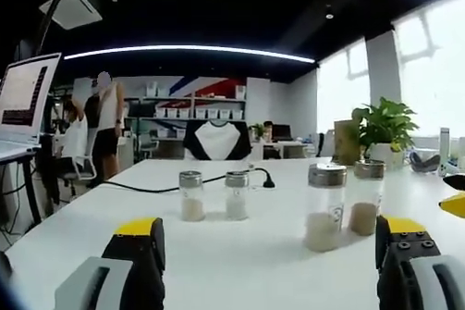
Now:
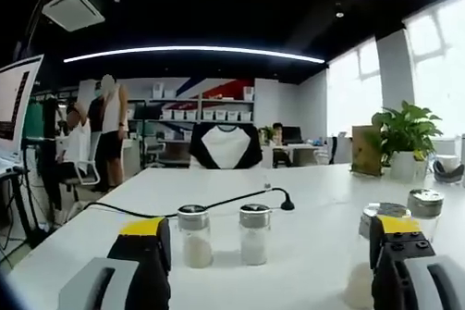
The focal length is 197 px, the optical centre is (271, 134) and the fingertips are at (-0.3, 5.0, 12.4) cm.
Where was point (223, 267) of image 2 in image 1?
[212, 222]
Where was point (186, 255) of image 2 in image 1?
[183, 213]
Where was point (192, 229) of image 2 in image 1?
[189, 187]
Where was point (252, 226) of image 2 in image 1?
[236, 185]
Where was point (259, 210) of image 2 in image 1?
[241, 174]
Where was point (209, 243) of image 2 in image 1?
[202, 204]
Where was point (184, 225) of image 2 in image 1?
[183, 183]
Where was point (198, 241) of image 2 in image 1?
[193, 201]
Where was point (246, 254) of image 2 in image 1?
[231, 210]
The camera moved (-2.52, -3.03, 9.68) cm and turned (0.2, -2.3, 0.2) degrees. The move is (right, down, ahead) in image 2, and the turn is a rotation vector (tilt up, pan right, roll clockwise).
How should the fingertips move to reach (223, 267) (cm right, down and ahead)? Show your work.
Same point in image 1: (212, 222)
Lens distortion: too large to triangulate
Estimated depth ≈ 23.0 cm
Right of the camera ≈ -7.0 cm
Down from the camera ≈ 19.3 cm
Offset = (right, down, depth) - fingertips = (-7.0, 19.3, 23.0) - (-0.3, 5.0, 12.4) = (-6.7, 14.3, 10.6) cm
Between the fingers? no
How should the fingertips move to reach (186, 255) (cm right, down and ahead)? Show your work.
Same point in image 1: (183, 213)
Lens distortion: too large to triangulate
Estimated depth ≈ 22.1 cm
Right of the camera ≈ -12.2 cm
Down from the camera ≈ 17.3 cm
Offset = (right, down, depth) - fingertips = (-12.2, 17.3, 22.1) - (-0.3, 5.0, 12.4) = (-11.9, 12.3, 9.7) cm
Between the fingers? no
